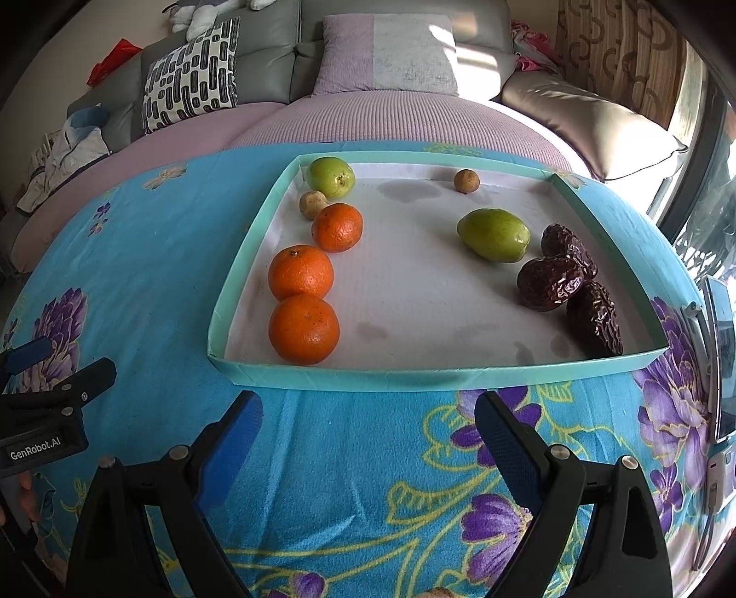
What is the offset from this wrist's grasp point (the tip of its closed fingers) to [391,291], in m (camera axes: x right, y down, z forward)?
(0.014, -0.052, 0.046)

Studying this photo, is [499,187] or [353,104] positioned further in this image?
[353,104]

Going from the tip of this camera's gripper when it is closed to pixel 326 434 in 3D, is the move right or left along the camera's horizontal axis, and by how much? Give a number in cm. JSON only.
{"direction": "left", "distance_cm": 2.0}

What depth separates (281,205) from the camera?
21.9 cm

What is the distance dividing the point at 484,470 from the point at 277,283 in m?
0.145

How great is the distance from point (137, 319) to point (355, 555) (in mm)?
218

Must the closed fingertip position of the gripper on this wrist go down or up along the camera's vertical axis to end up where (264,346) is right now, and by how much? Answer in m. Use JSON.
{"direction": "up", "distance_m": 0.019}

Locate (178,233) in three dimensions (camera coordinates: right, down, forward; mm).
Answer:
(-191, -84, 231)

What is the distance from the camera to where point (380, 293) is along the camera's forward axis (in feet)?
0.573

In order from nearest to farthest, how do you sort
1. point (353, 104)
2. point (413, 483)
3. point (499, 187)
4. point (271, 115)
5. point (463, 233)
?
point (413, 483)
point (463, 233)
point (499, 187)
point (353, 104)
point (271, 115)

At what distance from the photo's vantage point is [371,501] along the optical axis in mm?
107

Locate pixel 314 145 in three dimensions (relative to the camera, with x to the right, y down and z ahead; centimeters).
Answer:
(-7.2, -23.4, 33.0)

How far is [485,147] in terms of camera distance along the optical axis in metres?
0.367

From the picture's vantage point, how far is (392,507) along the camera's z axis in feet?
0.344

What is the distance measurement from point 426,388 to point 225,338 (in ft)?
0.353

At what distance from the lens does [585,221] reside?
0.205 metres

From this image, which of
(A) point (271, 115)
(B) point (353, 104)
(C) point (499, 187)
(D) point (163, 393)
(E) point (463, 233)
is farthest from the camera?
(A) point (271, 115)

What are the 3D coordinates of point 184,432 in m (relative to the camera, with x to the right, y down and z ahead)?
(-0.101, 0.064, 0.123)

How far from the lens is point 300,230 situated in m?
0.215

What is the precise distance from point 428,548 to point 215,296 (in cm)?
19.9

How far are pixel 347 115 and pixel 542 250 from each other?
41.2cm

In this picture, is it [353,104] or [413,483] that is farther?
[353,104]

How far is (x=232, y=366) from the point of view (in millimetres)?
121

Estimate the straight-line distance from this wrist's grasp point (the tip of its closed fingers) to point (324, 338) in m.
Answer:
0.034

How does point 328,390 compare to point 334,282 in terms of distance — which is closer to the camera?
point 328,390

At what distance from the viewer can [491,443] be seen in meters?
0.090

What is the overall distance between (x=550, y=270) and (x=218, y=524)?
22.8 centimetres
